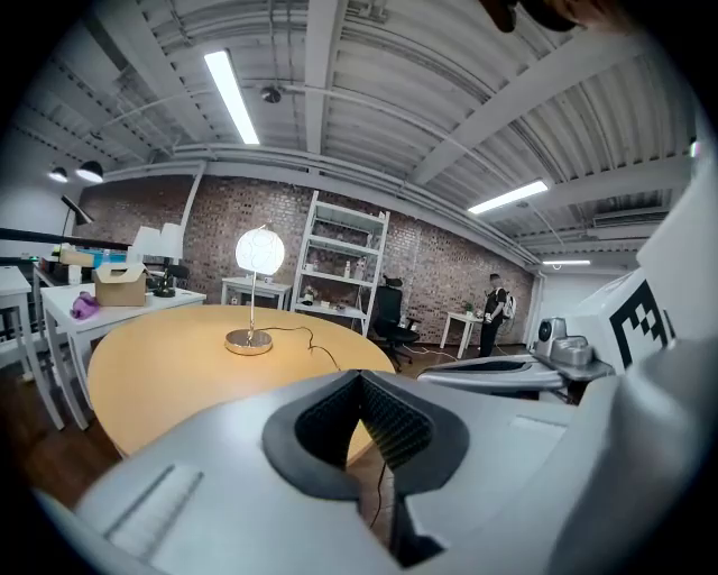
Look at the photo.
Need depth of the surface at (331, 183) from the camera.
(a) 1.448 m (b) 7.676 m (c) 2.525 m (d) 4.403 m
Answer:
(c) 2.525 m
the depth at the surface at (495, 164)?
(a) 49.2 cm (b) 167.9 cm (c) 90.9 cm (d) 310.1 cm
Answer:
(b) 167.9 cm
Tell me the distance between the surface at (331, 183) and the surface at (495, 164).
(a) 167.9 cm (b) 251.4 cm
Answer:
(b) 251.4 cm
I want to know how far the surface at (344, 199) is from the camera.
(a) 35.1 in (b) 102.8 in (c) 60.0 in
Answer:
(b) 102.8 in
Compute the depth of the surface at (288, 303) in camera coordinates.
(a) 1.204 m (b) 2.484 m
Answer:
(b) 2.484 m
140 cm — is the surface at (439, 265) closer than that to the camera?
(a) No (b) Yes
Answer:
(a) No
